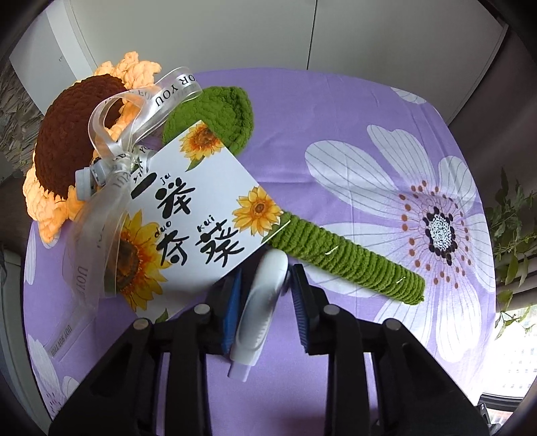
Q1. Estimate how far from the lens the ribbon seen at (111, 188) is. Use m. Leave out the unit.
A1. 0.085

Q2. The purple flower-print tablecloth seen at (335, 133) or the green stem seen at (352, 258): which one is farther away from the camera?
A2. purple flower-print tablecloth

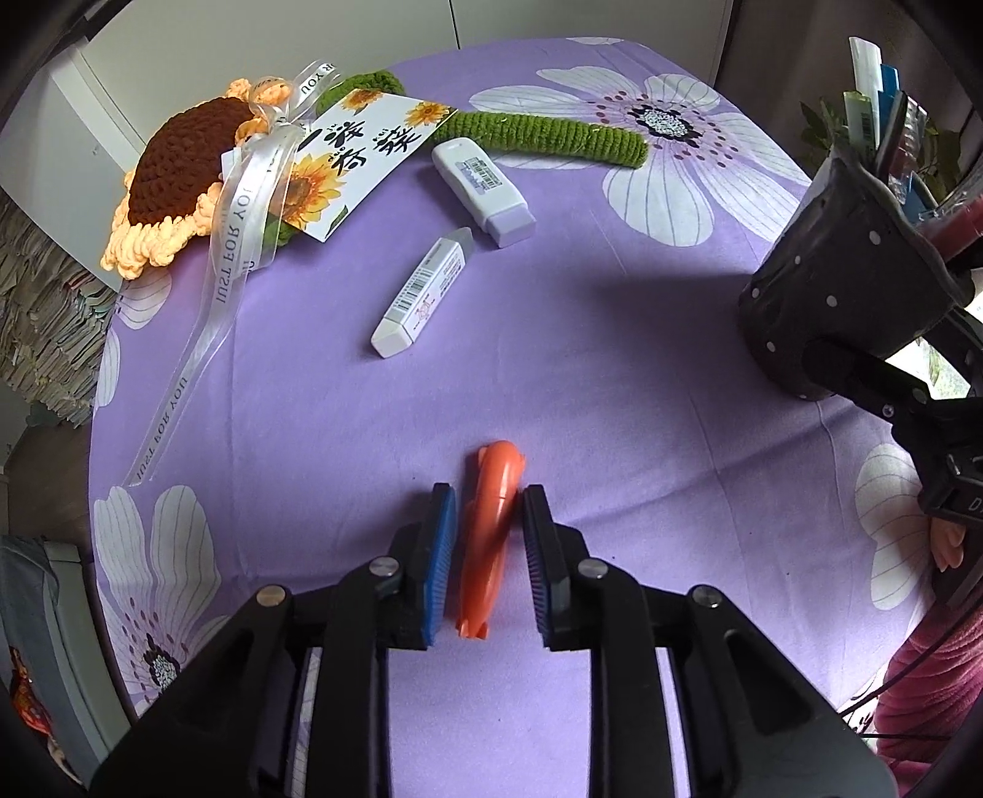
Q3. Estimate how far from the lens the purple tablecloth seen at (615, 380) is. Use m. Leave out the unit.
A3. 0.136

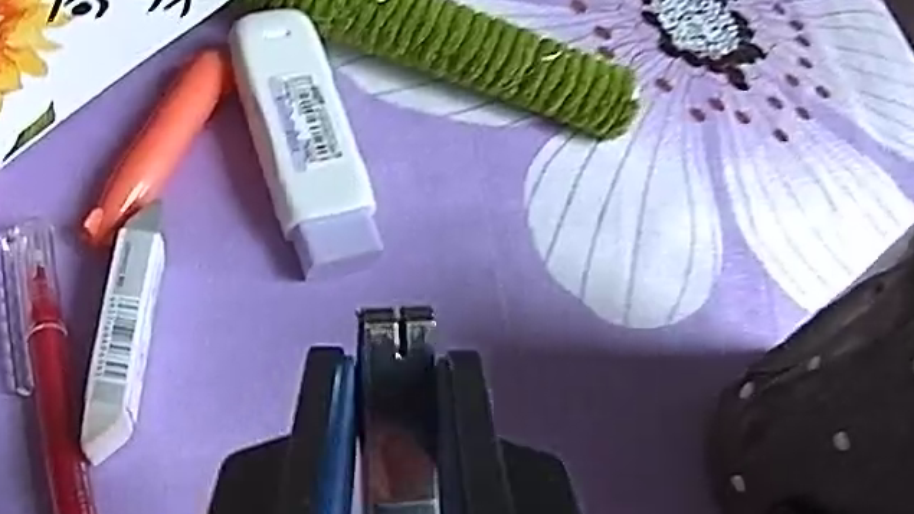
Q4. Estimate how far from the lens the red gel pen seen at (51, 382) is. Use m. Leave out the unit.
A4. 0.185

